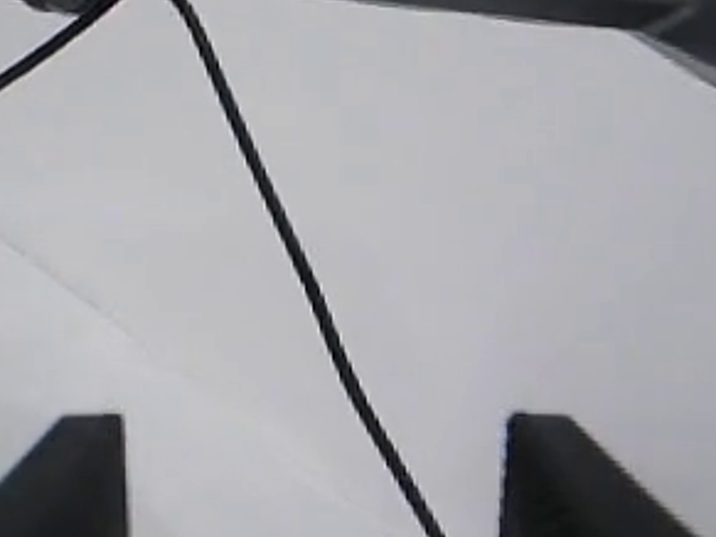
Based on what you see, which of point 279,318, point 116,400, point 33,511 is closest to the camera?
point 33,511

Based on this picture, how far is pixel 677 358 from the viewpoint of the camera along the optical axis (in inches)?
27.65

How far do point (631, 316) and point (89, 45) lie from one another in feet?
1.178

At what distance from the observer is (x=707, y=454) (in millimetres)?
712

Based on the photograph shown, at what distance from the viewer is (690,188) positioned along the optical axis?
679 millimetres

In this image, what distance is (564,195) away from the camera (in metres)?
0.694

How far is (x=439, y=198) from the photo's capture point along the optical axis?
709 millimetres

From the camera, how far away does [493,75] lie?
68.8cm

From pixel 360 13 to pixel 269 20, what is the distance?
0.055 meters

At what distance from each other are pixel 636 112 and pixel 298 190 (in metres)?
0.199

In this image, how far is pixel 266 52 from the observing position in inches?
27.97

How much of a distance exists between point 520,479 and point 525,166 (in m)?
0.596

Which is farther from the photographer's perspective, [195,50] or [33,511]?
[195,50]

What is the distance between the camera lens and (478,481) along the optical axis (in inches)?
29.30

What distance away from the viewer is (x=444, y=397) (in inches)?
28.99

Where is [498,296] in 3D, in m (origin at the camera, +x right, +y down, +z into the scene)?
(0.081, 0.016, 0.716)

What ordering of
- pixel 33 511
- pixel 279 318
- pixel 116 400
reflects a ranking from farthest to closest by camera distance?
pixel 279 318, pixel 116 400, pixel 33 511

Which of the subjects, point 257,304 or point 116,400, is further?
point 257,304

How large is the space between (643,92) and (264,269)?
0.803 ft

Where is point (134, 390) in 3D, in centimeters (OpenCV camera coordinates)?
(-12.7, 6.9, 69.1)

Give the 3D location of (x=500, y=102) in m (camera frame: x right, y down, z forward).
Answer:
(0.081, -0.095, 0.690)

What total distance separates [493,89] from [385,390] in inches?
7.58

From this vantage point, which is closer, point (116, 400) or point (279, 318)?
point (116, 400)
